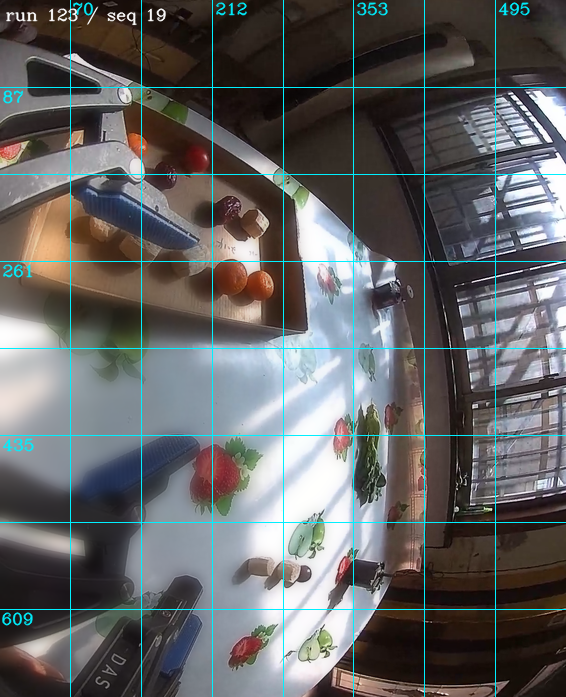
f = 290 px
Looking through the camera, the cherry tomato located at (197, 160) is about 25.4 cm away.
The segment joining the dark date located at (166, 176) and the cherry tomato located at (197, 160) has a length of 5.2 cm.
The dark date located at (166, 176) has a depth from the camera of 22.5 cm.
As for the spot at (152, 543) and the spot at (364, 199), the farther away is the spot at (364, 199).
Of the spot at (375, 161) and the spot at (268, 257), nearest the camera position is the spot at (268, 257).
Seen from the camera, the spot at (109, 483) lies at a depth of 6.6 cm.
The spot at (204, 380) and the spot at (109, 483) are 19.3 cm apart.
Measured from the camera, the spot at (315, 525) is 35.5 cm away.
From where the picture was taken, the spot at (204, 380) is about 25.7 cm away.
